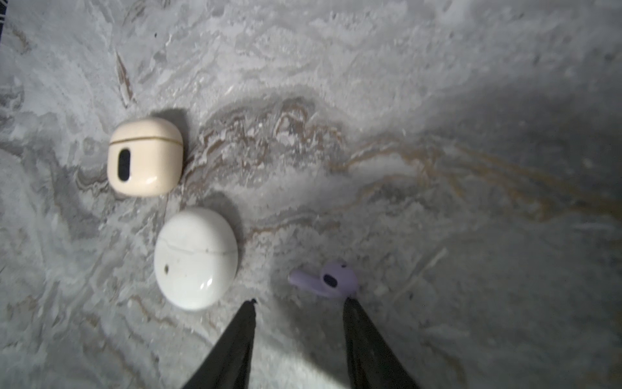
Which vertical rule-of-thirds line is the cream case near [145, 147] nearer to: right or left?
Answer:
left
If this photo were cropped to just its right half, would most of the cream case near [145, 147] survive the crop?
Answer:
no
